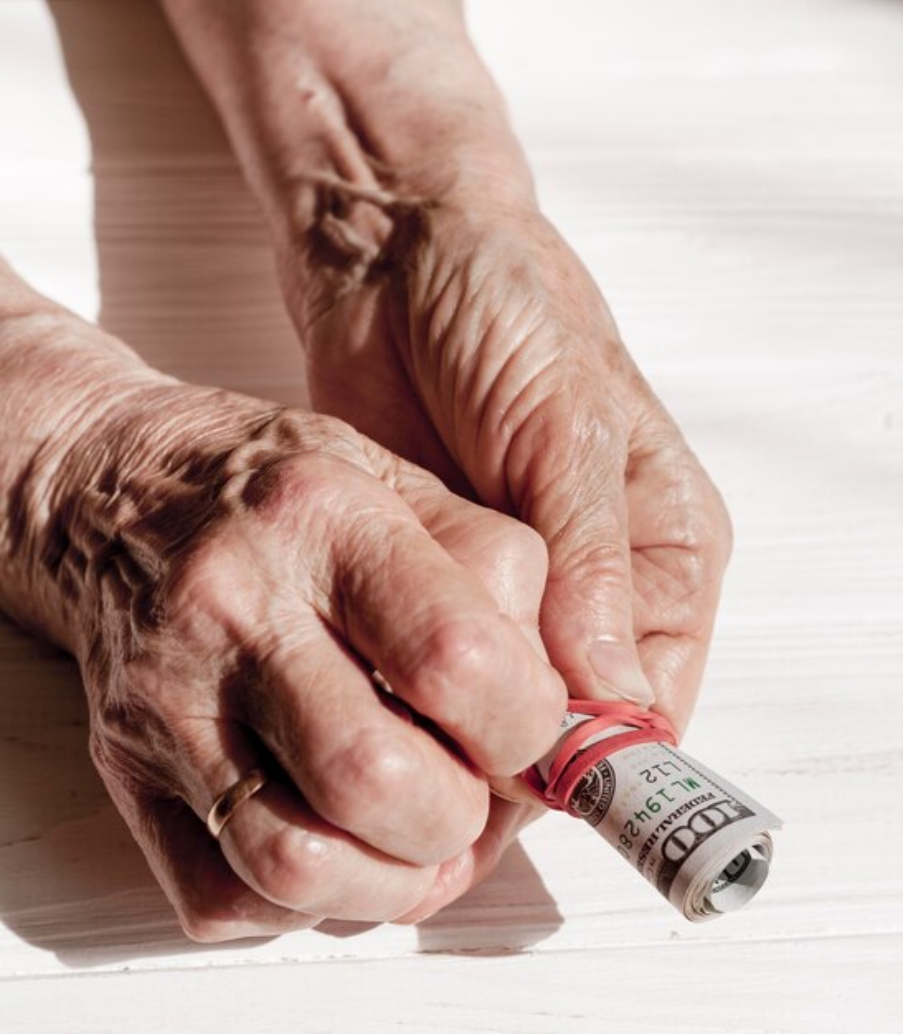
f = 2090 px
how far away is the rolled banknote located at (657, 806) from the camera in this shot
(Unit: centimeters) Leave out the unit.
37.9

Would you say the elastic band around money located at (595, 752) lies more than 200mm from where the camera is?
Yes.

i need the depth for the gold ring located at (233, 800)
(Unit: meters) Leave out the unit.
0.376

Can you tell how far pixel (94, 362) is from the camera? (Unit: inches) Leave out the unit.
18.2

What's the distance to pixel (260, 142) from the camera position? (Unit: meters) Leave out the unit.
0.548

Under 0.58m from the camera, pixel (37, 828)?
Yes.

